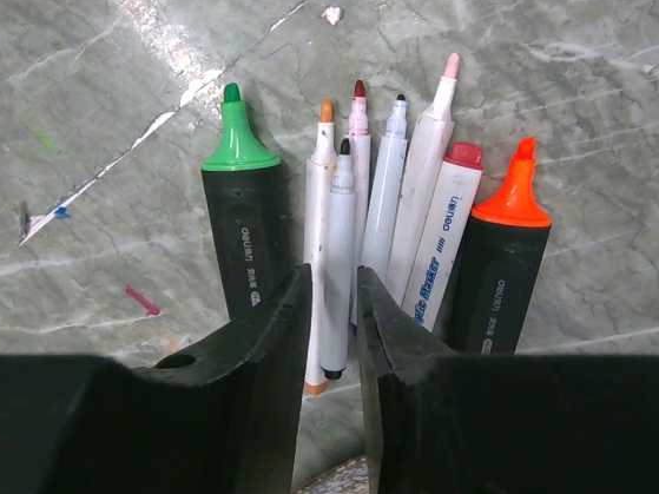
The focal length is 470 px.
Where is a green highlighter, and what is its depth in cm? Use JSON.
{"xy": [243, 175], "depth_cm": 15.0}
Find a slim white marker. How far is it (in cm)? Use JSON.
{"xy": [435, 125], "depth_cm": 14.9}
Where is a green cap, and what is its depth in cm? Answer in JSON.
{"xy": [238, 152], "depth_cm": 15.0}
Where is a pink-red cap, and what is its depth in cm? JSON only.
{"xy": [466, 155], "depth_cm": 15.0}
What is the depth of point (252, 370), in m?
0.080
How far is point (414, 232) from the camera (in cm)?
15.8
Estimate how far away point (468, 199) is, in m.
0.153
